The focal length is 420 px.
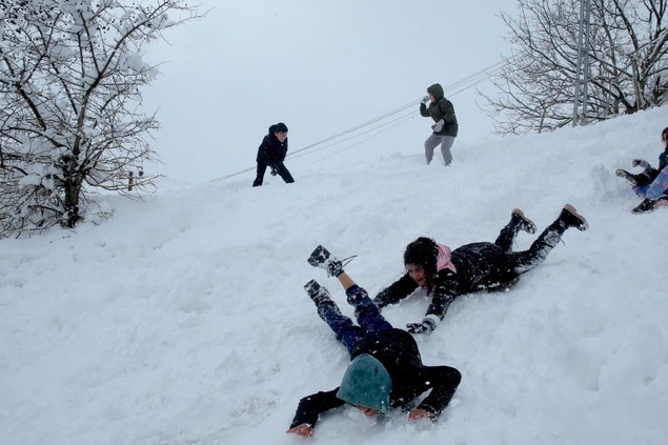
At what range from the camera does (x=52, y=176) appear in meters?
5.93

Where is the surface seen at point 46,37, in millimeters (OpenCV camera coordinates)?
(-4188, -2698, 5920)

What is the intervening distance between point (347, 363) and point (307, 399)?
2.16ft

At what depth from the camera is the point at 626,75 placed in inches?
546

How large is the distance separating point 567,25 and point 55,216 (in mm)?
16346

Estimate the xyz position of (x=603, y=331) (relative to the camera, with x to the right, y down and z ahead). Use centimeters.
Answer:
(175, 71, 279)

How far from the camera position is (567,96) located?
14841 mm

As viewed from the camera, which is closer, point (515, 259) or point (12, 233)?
point (515, 259)

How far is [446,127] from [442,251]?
4.87m

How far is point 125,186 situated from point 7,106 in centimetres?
191

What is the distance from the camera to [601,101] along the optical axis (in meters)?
14.7

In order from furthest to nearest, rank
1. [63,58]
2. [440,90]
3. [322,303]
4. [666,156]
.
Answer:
1. [440,90]
2. [63,58]
3. [666,156]
4. [322,303]

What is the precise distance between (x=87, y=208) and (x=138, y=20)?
3049mm

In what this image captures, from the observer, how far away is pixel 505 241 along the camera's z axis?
439 cm

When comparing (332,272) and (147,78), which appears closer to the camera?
(332,272)

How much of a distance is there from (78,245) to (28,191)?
1.19 m

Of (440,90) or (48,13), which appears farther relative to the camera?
(440,90)

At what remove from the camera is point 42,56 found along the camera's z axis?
19.0 feet

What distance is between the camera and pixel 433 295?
367cm

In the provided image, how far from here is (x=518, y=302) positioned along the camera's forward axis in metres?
3.52

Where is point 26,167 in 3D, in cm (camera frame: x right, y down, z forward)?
(-441, -78, 585)

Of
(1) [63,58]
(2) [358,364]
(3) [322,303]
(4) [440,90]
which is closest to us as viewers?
(2) [358,364]

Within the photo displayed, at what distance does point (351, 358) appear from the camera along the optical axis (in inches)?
125
